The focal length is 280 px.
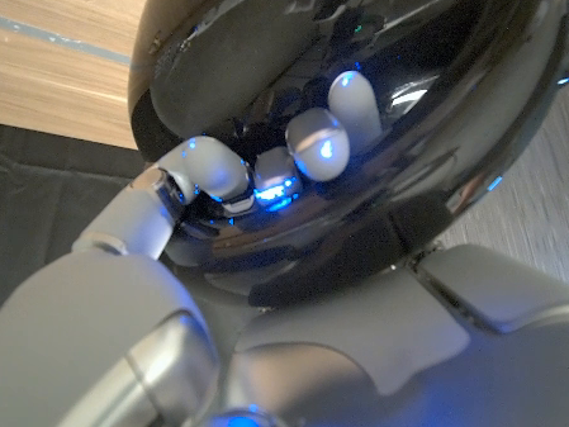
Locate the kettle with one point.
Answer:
[392,94]

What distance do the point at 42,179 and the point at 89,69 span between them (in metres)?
0.240

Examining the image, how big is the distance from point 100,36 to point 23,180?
1.067ft

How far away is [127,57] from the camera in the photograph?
436 mm

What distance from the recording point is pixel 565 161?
1.163 meters

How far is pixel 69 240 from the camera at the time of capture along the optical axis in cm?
54.6

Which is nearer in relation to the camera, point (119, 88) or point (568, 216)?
point (119, 88)

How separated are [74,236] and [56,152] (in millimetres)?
162

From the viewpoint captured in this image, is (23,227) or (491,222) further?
(491,222)

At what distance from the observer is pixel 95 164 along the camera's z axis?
1.949ft

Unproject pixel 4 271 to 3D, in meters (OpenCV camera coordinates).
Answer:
(-0.495, 0.095, 0.498)

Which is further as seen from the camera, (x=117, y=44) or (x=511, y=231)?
(x=511, y=231)

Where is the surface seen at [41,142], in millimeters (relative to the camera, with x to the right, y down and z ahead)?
(-485, -130, 565)

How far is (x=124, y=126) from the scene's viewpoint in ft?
1.948

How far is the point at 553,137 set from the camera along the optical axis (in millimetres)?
1196

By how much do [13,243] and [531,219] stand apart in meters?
1.643

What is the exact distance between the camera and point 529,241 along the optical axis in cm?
113.7

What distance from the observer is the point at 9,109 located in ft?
1.765
